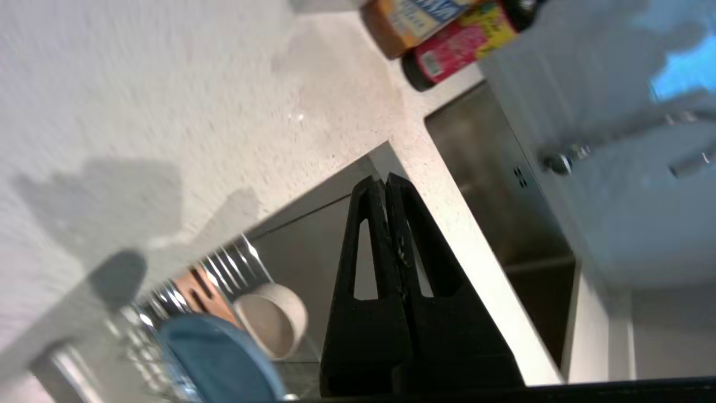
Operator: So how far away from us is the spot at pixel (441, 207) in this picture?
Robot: About 47.5 centimeters.
